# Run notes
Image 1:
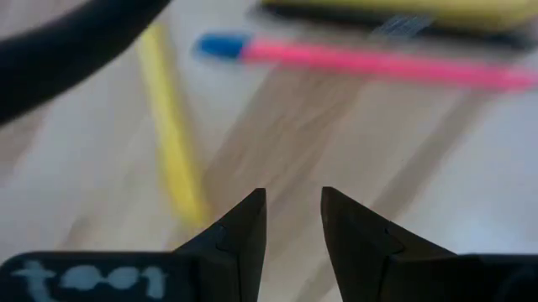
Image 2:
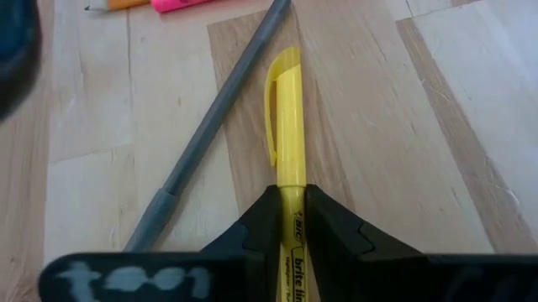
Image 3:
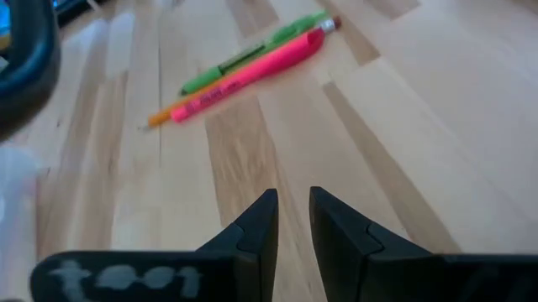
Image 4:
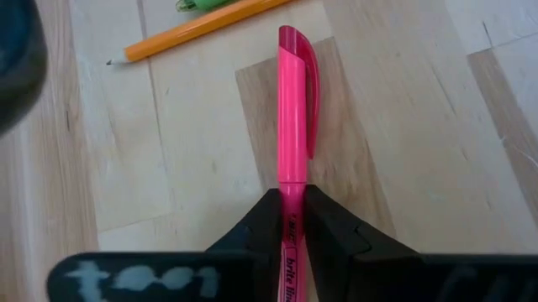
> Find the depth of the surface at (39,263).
4.7 inches
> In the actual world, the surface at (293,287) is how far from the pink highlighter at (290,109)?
2.3 inches
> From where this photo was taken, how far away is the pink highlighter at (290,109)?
3.4 inches
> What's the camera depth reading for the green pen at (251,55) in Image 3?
8.8 inches
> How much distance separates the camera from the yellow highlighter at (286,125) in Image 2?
4.0 inches
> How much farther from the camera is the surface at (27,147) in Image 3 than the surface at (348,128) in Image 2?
8.6 inches
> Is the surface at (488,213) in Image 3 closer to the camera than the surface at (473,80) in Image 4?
no
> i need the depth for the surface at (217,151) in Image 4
3.8 inches
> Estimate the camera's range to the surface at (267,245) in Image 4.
2.5 inches
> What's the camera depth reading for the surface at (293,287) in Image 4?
3.6 inches
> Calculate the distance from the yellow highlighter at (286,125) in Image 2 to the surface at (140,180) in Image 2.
2.3 inches
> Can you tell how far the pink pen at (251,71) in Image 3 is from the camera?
8.2 inches
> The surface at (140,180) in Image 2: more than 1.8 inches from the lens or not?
yes
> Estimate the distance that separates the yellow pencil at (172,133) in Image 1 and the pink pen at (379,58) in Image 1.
4.5 inches
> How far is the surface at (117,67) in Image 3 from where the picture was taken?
13.1 inches
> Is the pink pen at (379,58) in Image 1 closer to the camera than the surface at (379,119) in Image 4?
no
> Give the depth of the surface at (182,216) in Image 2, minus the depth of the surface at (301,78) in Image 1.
-1.6 inches
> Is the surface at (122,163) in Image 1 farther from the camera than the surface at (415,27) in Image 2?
yes
